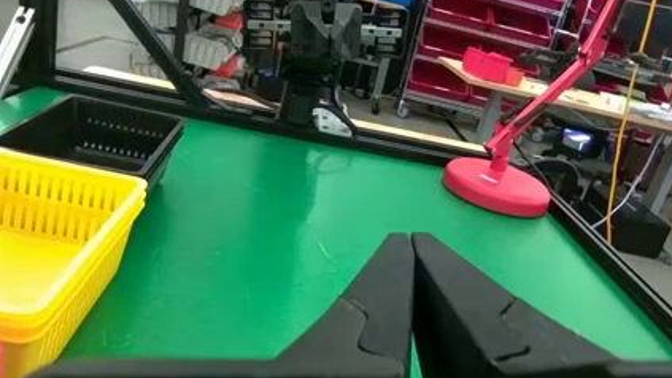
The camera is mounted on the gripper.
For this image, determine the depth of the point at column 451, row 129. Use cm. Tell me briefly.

431.3 centimetres, roughly.

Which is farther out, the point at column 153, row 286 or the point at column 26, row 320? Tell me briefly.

the point at column 153, row 286

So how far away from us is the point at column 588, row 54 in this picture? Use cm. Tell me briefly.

The camera is 72.0 centimetres from the point at column 588, row 54.

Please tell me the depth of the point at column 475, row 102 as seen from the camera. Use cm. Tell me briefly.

Somewhere near 428.2 centimetres.

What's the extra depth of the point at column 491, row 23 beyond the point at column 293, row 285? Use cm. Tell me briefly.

Something like 320.5 centimetres.

